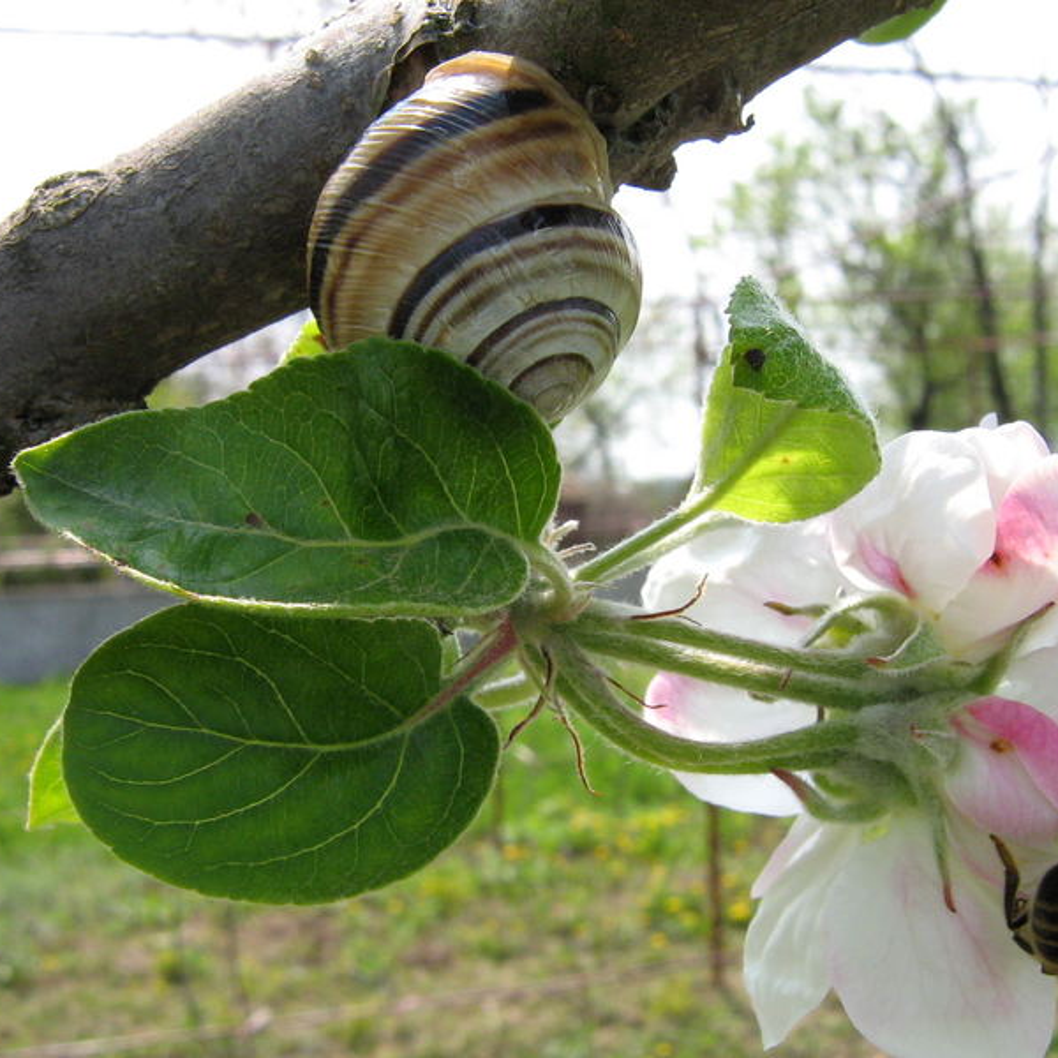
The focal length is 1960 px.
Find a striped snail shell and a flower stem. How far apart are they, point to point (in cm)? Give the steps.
Striped snail shell: pixel (480, 231), depth ≈ 11.1 cm
Flower stem: pixel (759, 663), depth ≈ 10.7 cm
Gap in the image plane ≈ 2.9 cm
Depth gap = 11.1 − 10.7 = 0.4 cm
Distance = √(gap in the image plane² + depth gap²) = √(2.9² + 0.4²) = 2.9 cm
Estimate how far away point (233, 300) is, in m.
0.12
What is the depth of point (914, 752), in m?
0.11
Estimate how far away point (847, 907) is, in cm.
11.5
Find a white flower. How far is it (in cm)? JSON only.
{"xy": [1002, 533], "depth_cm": 11.6}
